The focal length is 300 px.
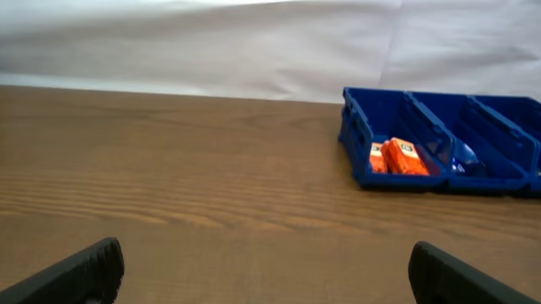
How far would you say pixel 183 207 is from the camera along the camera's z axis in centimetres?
33.9

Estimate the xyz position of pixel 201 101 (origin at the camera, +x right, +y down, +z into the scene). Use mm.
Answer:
(-136, -100, 582)

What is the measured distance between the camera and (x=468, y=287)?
0.068 meters

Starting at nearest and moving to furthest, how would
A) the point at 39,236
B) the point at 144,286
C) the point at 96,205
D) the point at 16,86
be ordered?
the point at 144,286, the point at 39,236, the point at 96,205, the point at 16,86

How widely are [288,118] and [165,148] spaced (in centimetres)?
22.5

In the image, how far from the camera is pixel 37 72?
1.923ft

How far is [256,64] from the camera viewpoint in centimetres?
56.6

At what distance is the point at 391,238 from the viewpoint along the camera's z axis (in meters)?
0.321

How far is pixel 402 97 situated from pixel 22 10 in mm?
685

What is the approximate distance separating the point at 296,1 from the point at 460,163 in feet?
1.169

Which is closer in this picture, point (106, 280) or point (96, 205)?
point (106, 280)

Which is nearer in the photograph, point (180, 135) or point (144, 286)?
point (144, 286)

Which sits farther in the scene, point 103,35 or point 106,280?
point 103,35

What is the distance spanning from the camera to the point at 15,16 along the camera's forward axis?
0.531 metres

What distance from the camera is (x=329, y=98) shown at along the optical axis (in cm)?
59.9

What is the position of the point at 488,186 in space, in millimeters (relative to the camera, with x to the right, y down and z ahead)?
(265, 42, 370)

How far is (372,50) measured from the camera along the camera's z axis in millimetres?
546

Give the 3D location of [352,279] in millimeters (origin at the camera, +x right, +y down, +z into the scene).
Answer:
(75, 117, 276)

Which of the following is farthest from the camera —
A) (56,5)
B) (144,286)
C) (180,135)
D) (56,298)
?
(56,5)

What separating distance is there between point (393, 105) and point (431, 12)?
18.7 cm

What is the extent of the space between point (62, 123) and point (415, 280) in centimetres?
55.6

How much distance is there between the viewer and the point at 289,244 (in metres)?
0.305

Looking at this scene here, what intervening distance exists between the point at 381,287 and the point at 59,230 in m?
0.322
